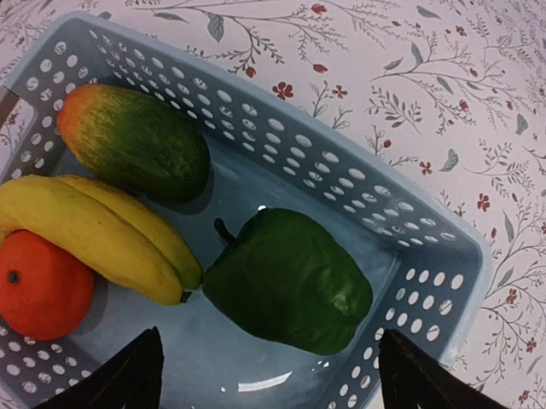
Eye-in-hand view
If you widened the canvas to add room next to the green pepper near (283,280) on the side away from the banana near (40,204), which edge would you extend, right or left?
Right

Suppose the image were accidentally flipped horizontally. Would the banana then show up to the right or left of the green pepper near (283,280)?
Right

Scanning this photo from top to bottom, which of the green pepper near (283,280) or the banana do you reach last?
The green pepper

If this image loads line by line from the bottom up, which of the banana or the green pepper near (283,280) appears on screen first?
The green pepper

